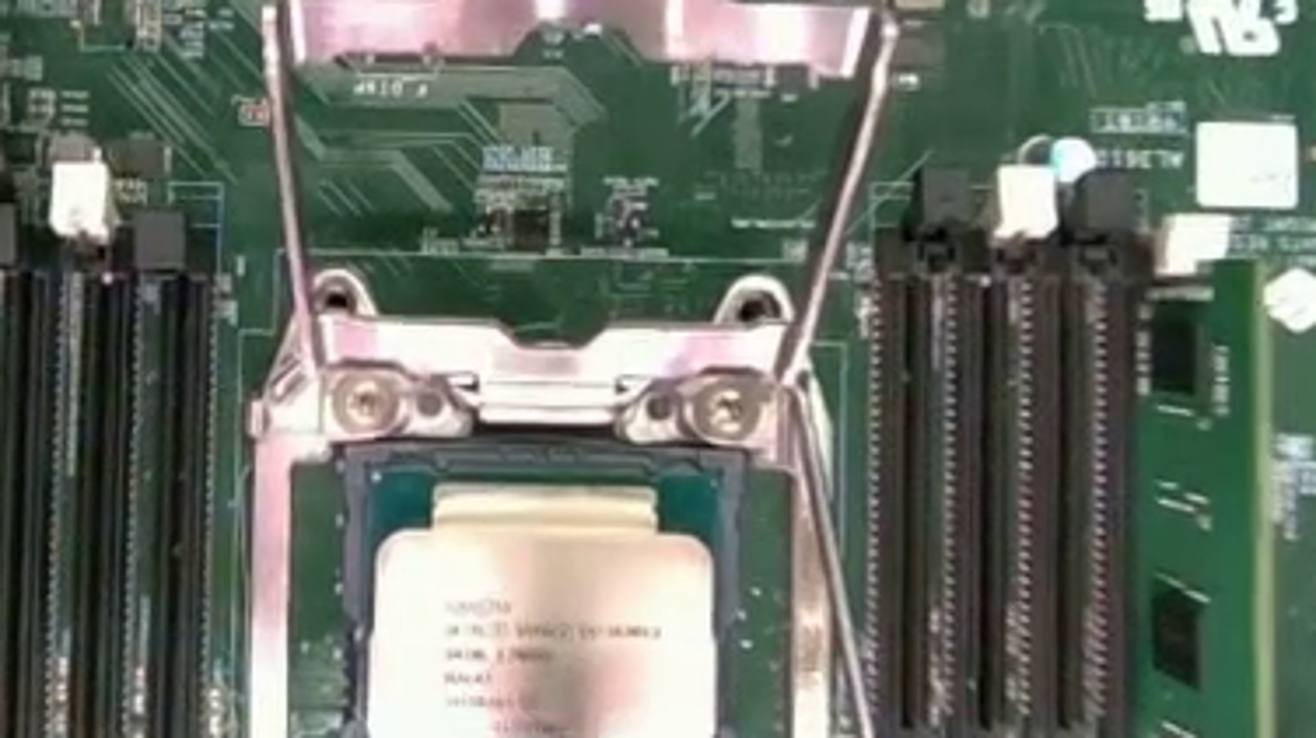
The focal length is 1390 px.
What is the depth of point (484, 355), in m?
0.18
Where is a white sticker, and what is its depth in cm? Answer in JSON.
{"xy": [1244, 159], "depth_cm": 18.5}
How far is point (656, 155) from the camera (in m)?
0.18
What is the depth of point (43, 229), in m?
0.18
